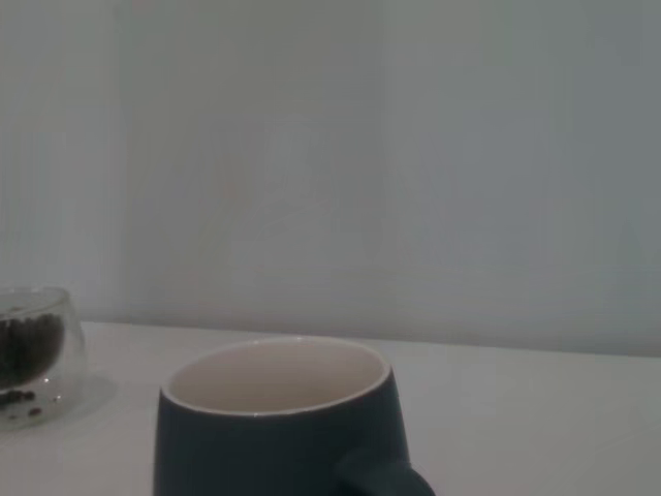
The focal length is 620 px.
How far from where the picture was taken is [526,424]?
1.289 feet

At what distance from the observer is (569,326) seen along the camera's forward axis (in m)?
0.51

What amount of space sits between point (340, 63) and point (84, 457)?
1.081ft

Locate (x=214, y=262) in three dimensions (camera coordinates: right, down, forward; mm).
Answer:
(-112, 12, 567)

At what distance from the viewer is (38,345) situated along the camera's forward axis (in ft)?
1.32

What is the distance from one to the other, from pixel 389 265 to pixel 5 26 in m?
0.39

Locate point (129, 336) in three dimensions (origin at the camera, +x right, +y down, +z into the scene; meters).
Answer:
(-0.190, 0.080, 0.576)

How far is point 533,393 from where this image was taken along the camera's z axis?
43.6cm

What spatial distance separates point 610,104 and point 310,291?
0.28 metres

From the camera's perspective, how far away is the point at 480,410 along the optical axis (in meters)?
0.41

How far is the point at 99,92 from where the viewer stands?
0.54m

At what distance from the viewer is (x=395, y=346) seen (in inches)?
20.83

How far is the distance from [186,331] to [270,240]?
12.2 cm

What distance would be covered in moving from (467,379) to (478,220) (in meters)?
0.13

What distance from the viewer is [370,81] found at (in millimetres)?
490

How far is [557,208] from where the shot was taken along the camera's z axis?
48.8 centimetres

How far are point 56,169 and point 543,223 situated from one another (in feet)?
1.41

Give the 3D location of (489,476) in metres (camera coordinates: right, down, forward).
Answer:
(0.081, 0.121, 0.337)
